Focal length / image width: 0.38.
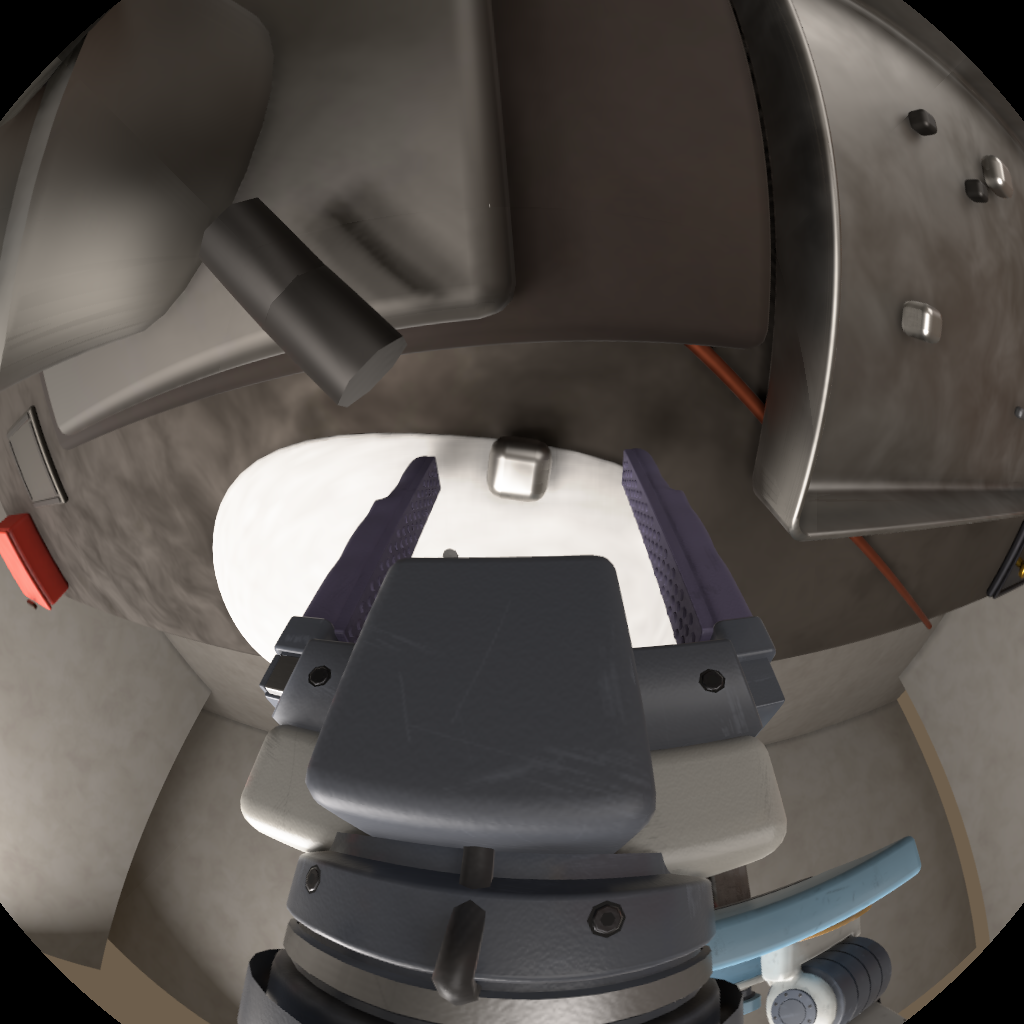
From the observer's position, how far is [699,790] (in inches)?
1.49

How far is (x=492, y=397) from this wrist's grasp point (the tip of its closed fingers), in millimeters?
37

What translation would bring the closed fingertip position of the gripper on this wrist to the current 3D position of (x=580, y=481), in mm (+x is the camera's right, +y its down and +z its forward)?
(25, 4, 16)

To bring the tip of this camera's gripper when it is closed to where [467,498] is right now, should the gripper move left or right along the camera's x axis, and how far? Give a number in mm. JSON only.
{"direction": "left", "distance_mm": 29}

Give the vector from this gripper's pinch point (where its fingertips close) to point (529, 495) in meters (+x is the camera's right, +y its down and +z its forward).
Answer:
(0.000, 0.012, 0.001)

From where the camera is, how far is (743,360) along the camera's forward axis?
150 mm

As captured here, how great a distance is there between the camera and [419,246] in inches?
2.53

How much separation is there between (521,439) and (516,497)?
0.025 meters

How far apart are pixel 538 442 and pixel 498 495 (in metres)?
0.029

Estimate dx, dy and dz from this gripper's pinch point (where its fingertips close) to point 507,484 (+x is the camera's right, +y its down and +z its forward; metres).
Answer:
(-0.010, 0.007, -0.001)

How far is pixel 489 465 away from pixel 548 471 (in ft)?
0.084

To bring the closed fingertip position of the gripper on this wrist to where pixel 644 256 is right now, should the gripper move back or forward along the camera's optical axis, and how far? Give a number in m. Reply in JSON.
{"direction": "back", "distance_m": 0.082}

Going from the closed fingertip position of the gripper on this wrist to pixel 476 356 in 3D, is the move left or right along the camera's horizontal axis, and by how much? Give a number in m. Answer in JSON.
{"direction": "left", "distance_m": 0.023}

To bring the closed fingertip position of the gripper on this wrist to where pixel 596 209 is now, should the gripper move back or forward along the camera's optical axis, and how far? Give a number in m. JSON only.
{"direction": "back", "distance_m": 0.088}

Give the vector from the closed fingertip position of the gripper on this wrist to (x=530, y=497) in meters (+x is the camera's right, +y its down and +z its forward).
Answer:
(0.000, 0.012, 0.002)

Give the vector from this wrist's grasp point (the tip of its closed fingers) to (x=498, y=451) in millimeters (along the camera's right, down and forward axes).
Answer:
(-13, -7, -5)

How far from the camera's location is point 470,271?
0.220ft

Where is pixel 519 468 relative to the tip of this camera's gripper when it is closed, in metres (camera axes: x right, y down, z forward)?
(-0.005, 0.000, -0.004)

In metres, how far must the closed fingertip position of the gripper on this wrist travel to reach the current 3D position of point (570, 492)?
0.029

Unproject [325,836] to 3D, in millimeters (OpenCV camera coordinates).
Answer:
(-25, 43, 35)
